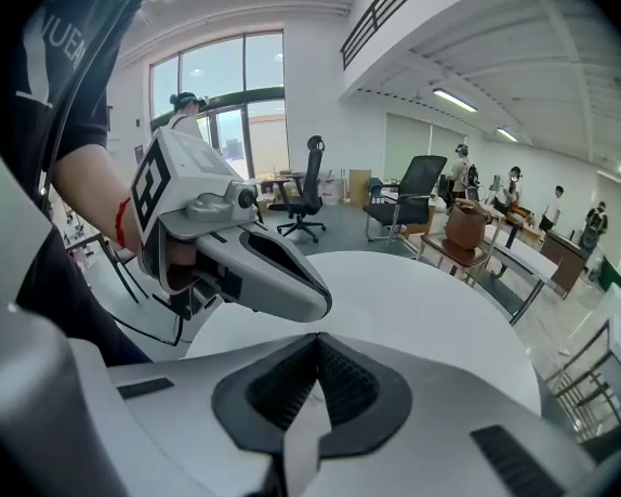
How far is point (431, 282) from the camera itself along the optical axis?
0.925ft

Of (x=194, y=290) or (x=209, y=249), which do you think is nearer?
(x=209, y=249)

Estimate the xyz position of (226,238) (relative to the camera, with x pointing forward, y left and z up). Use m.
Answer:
(0.118, 0.064, 0.008)

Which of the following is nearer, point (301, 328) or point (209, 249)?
point (209, 249)

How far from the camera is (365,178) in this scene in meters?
3.910

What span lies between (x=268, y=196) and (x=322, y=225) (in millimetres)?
2001

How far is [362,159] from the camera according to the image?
3780 millimetres

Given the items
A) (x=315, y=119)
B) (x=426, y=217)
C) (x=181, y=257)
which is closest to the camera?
(x=181, y=257)

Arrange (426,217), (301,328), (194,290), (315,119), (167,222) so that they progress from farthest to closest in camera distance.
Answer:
(315,119) → (426,217) → (301,328) → (194,290) → (167,222)

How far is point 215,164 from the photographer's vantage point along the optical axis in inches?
5.39

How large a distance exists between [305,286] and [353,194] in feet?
14.195

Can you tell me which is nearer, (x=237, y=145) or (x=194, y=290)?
(x=194, y=290)

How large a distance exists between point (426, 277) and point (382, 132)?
4682mm

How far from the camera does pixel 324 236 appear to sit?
7.047ft

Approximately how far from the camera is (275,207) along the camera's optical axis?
1853mm

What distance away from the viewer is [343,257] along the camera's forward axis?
1.249ft

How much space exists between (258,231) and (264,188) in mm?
4119

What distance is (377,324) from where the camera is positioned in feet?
0.702

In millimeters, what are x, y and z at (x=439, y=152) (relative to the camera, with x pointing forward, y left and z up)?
(3737, -3876, 2966)

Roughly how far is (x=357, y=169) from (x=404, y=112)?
6.916 feet

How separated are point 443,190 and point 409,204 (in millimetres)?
4135

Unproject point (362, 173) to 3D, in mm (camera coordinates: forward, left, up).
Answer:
(3860, -1324, 1916)

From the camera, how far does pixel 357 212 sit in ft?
10.326
